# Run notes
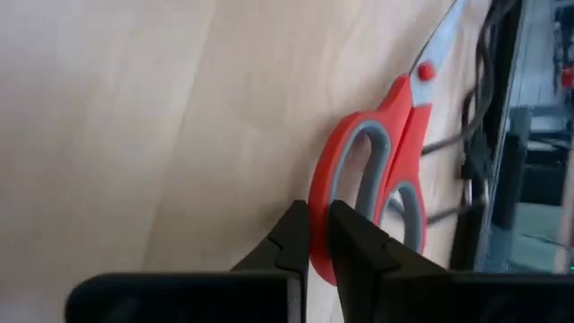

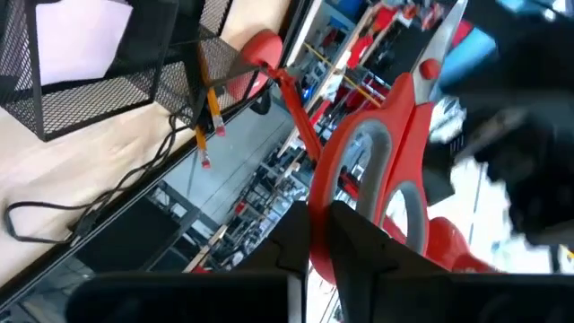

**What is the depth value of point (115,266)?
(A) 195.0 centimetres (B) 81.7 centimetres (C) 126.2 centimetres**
(A) 195.0 centimetres

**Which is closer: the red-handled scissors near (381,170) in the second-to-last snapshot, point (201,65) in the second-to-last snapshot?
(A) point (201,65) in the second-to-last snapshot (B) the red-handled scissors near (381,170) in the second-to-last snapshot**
(A) point (201,65) in the second-to-last snapshot

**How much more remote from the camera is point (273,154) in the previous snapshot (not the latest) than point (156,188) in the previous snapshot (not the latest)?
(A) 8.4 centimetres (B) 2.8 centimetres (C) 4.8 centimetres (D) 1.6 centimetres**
(B) 2.8 centimetres

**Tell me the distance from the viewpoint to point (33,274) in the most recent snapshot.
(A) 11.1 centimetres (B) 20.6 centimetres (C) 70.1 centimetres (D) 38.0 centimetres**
(D) 38.0 centimetres

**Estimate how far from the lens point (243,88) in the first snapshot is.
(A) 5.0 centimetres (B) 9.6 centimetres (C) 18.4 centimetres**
(B) 9.6 centimetres

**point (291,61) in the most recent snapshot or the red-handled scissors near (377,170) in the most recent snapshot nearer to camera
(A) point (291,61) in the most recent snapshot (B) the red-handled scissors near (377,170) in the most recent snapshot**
(B) the red-handled scissors near (377,170) in the most recent snapshot

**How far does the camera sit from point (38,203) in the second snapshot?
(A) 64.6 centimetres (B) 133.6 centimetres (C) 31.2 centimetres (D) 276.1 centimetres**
(C) 31.2 centimetres

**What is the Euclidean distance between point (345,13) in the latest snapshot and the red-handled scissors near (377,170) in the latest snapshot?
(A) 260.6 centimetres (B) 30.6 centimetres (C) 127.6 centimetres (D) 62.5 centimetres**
(A) 260.6 centimetres

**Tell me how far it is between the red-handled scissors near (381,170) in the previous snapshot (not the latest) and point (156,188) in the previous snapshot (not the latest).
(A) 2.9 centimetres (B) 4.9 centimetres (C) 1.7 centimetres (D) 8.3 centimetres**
(D) 8.3 centimetres

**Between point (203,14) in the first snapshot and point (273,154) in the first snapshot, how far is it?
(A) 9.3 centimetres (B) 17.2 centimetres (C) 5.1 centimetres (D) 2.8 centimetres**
(C) 5.1 centimetres

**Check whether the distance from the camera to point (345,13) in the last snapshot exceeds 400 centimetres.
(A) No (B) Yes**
(A) No

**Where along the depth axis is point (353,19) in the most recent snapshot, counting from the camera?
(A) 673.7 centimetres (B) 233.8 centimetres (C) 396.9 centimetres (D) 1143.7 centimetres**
(B) 233.8 centimetres

